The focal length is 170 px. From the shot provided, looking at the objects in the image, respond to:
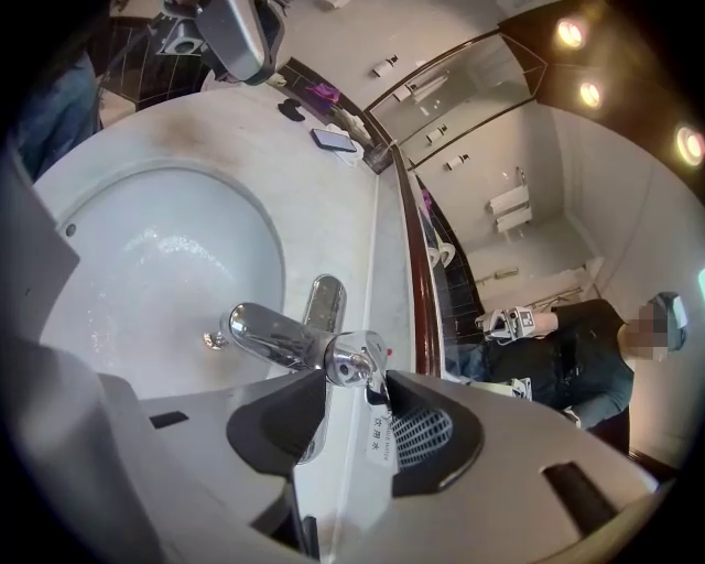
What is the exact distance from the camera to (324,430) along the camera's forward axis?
0.577 ft

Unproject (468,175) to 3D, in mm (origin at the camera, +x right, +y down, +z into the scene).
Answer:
(847, -798, 961)

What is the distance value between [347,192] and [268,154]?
0.224m

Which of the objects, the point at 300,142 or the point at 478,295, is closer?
the point at 300,142

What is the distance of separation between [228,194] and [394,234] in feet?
1.115

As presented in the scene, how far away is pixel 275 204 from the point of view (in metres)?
0.250

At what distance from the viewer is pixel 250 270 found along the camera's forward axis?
25.0 cm

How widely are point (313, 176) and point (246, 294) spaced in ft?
0.974

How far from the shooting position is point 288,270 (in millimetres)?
232

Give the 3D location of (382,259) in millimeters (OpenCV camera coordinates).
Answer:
(62, -52, 360)

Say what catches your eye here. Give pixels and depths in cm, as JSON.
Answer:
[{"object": "white tag", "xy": [378, 432], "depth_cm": 17.8}]

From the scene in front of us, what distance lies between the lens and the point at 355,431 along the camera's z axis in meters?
0.198

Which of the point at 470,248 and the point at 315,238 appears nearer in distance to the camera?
the point at 315,238

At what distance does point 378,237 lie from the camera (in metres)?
0.416

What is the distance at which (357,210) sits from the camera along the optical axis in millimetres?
426

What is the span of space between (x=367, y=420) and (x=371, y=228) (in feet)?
1.393

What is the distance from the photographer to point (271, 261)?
0.242m

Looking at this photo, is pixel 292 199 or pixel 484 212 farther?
pixel 484 212
